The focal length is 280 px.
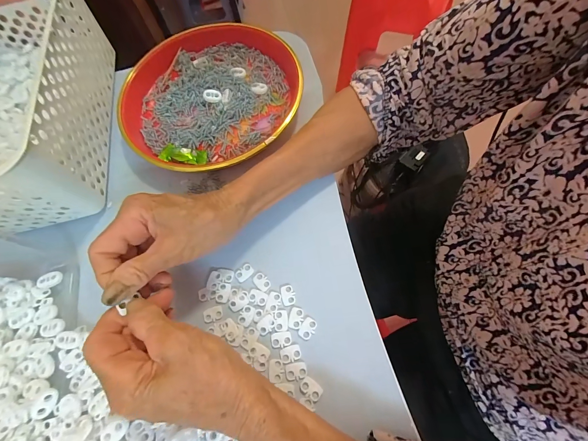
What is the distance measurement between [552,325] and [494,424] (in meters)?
0.197

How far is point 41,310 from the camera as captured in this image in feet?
0.900

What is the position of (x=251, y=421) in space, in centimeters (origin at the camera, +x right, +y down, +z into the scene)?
(-2.6, 12.4, 17.5)

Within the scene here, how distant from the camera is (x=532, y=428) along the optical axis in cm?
29.9

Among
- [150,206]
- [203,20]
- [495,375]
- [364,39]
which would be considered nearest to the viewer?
[150,206]

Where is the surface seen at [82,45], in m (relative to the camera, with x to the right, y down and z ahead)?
(-0.252, -0.208, 0.338)

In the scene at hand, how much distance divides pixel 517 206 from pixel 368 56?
1406 mm

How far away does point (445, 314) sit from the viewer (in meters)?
0.352

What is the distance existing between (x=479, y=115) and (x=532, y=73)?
0.057m

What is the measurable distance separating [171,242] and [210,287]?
3.11 inches

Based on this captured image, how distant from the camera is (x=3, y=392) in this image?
0.773 feet

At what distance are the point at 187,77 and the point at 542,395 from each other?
0.518 m

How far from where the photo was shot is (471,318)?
0.320 m

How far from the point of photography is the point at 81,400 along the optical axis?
24.2 centimetres

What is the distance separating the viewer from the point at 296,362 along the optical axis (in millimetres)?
243

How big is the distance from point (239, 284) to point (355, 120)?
0.196 metres

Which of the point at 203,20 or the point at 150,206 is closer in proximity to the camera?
the point at 150,206

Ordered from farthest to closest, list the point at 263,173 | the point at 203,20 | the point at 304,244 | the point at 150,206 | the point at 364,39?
the point at 203,20
the point at 364,39
the point at 304,244
the point at 263,173
the point at 150,206

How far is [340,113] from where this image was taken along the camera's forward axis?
278 mm

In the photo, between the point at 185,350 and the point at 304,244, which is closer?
the point at 185,350

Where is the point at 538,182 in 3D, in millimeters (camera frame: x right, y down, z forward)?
(199, -31, 231)

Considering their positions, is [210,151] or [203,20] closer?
[210,151]

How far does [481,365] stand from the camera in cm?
33.1
